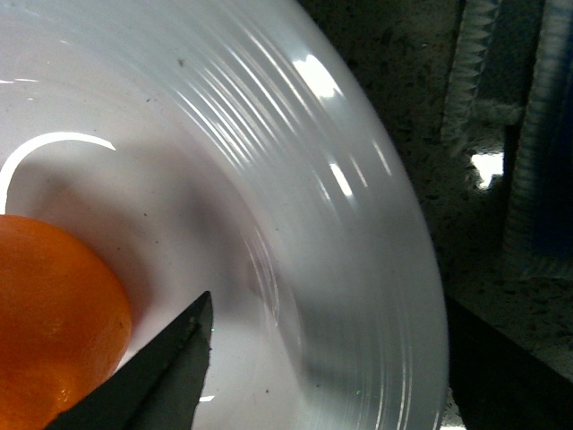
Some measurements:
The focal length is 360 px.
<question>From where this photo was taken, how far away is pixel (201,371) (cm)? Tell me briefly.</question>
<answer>Approximately 9.3 centimetres.</answer>
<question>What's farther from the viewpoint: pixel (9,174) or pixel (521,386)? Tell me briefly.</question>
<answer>The more distant is pixel (9,174).</answer>
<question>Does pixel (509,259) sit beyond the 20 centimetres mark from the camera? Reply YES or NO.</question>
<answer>NO</answer>
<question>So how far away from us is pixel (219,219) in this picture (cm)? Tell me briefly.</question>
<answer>That's 9.9 centimetres.</answer>
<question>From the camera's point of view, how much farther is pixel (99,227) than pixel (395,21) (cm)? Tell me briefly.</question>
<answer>Looks like 3.9 centimetres.</answer>
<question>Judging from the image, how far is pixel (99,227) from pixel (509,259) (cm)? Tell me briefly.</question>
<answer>It's about 11.6 centimetres.</answer>
